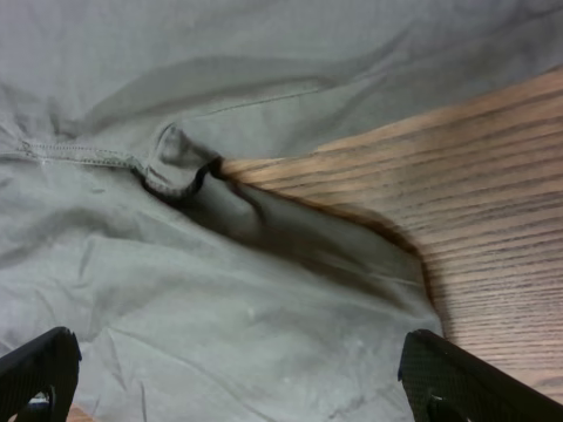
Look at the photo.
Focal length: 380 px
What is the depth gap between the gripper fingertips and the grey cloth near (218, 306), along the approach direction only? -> about 12.1 cm
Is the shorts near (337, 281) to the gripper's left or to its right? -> right
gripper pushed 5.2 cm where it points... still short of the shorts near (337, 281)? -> yes
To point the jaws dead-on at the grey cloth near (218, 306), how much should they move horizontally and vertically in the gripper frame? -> 1.4 cm to the left; 8.4 cm down
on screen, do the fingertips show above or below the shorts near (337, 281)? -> below
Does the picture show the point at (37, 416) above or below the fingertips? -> below
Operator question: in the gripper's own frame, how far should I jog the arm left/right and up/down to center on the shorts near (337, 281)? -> 5.0 cm to the right; 4.5 cm down
